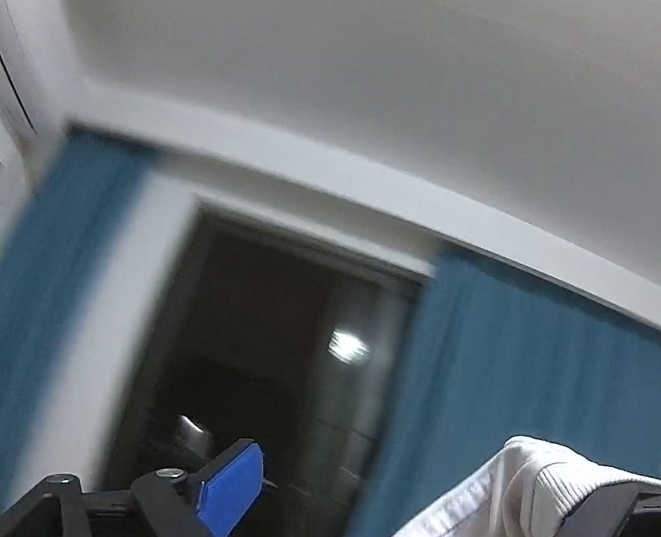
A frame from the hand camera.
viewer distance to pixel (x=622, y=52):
3.9 feet
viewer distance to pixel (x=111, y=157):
6.8 feet
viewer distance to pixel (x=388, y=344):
7.1 feet
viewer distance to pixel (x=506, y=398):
6.3 feet
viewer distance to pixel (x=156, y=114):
6.8 feet
